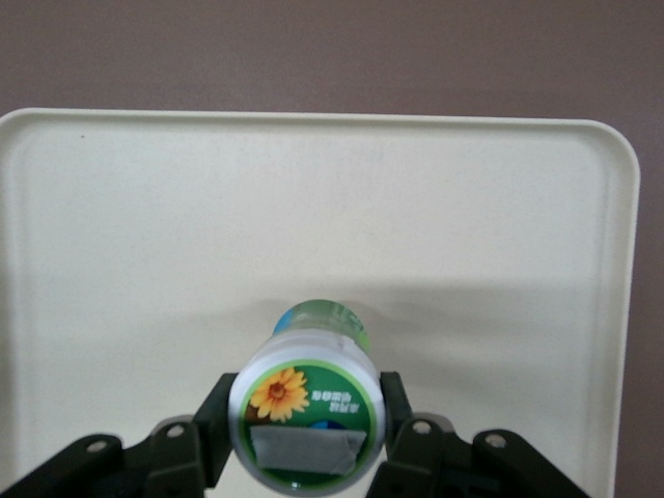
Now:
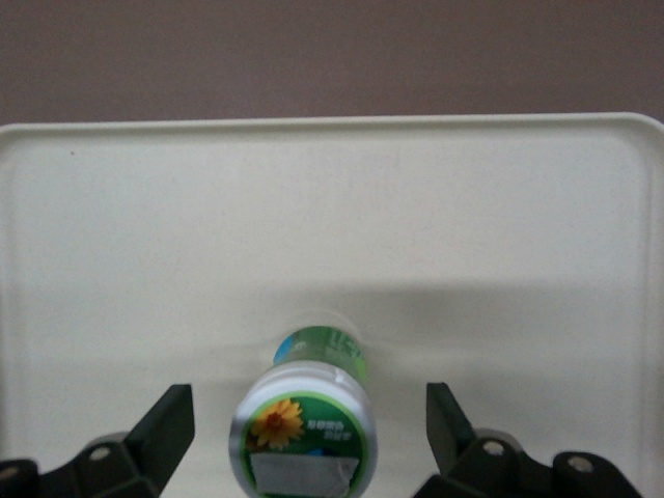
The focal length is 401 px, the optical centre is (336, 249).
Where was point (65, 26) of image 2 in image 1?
[78, 19]
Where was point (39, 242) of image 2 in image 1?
[49, 218]
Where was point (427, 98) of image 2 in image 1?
[410, 99]
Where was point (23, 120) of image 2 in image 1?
[36, 105]
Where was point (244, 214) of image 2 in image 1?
[239, 199]
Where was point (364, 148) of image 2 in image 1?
[351, 143]
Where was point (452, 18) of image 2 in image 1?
[435, 26]
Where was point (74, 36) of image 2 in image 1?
[86, 29]
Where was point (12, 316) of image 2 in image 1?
[23, 286]
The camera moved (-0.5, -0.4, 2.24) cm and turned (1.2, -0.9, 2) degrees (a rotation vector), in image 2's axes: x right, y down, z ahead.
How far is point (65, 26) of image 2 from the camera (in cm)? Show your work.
Match in image 1: (78, 19)
Lens distortion: small
Without the rotation = (78, 19) rotated by (-1.2, 0.9, -2) degrees = (82, 41)
Disparity in x = 82 − 65 = 17 px
Pixels from centre = 82 − 336 = -254 px
Depth = (focal length × move right − pixels from centre × move ahead) / disparity = (401 × (-0.5) − (-254) × 2.24) / 17 = (-200.5 − (-568.96)) / 17 = 368.46 / 17 = 21.7 cm
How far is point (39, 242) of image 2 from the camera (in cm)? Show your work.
Match in image 1: (49, 218)
Lens distortion: small
Without the rotation = (49, 218) rotated by (-1.2, 0.9, -2) degrees = (58, 237)
Disparity in x = 58 − 39 = 19 px
Pixels from centre = 58 − 336 = -278 px
Depth = (focal length × move right − pixels from centre × move ahead) / disparity = (401 × (-0.5) − (-278) × 2.24) / 19 = (-200.5 − (-622.72)) / 19 = 422.22 / 19 = 22.2 cm
